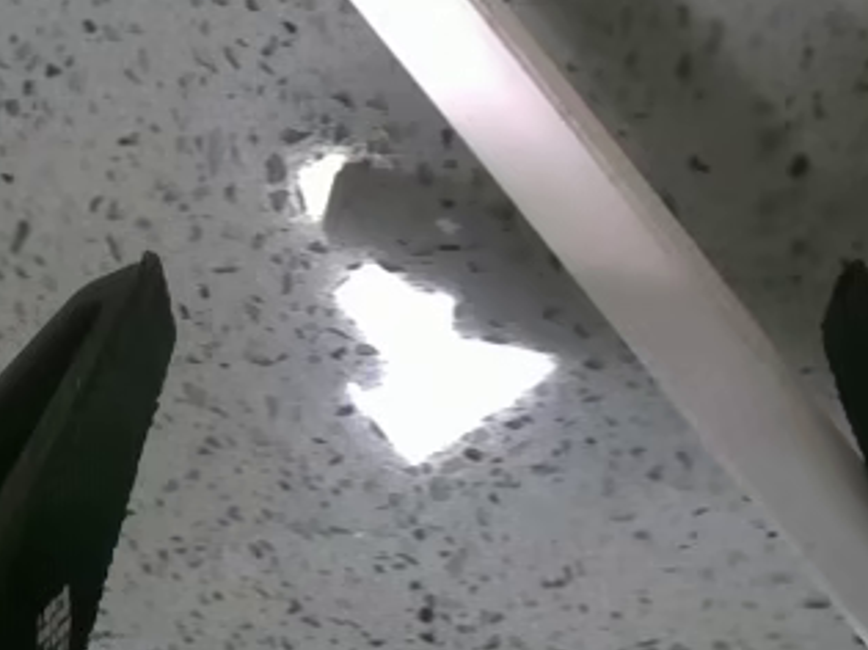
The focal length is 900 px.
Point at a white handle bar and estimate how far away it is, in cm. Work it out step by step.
Position in the image: (599, 249)
Opposite edges: (568, 271), (659, 199)
Span in the image = √((659 - 568)² + (271 - 199)²) = 116 px
Actual span ≈ 1.4 cm
Depth = focal length × actual span / span in the image = 900 × 1.4 / 116 = 10.9 cm
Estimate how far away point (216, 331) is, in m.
0.167
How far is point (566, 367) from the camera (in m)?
0.151
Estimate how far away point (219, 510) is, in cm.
18.0
